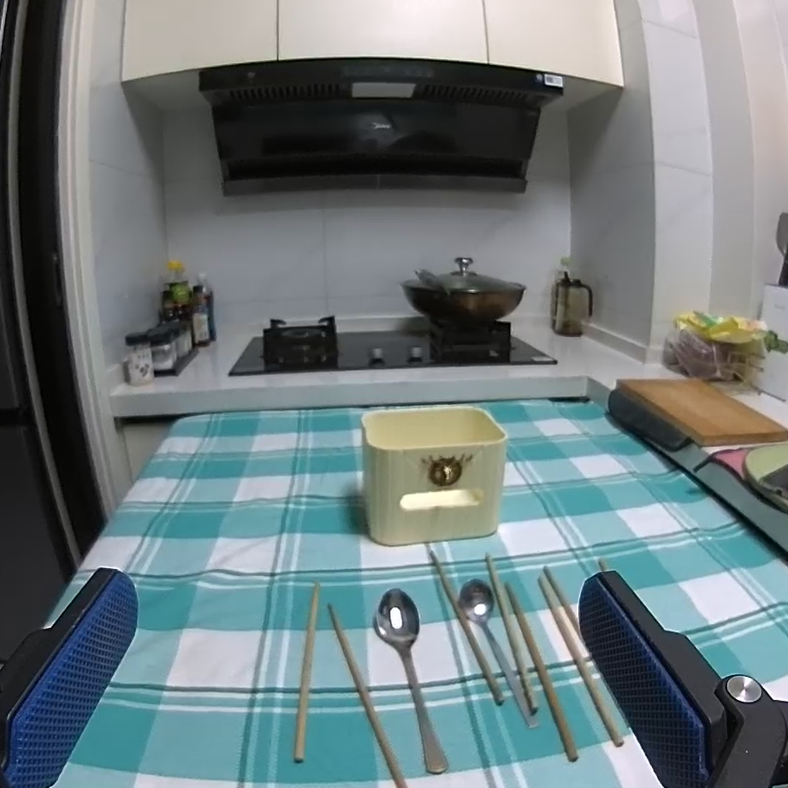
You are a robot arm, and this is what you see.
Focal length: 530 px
Looking at the picture, what's the actual width of the cream utensil box at (433, 462)? -> about 16.1 cm
what depth is the wooden chopstick at (352, 663) at -> about 43.0 cm
